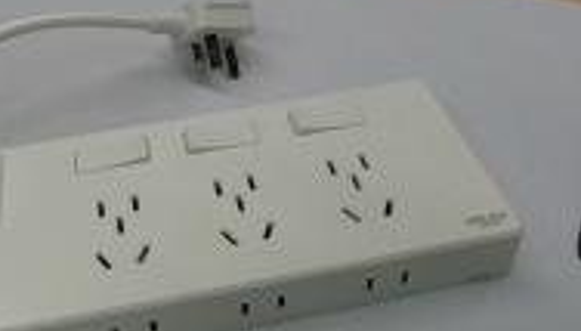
Q: Measure the point at (84, 20) to the plug @ (211, 38), straight line.
1) 2.9 cm 2) 6.3 cm
A: 2
Q: Need depth of the strip @ (211, 224) from the camera.
1) 23.9 cm 2) 35.7 cm 3) 53.3 cm 4) 16.0 cm
A: 1
Q: how far is it the point at (236, 320) to the strip @ (211, 224)
1) 6.6 cm 2) 3.3 cm
A: 2
Q: Has the plug @ (211, 38) got more than 70 cm of space between it and the camera?
1) Yes 2) No
A: 2
Q: From this vantage point, how far off is the point at (84, 20)?
1) 28.7 cm 2) 116.9 cm 3) 45.8 cm 4) 73.2 cm
A: 1
Q: Tell me if the point at (505, 112) is nearer to the camera than 21 cm.
1) Yes 2) No
A: 2
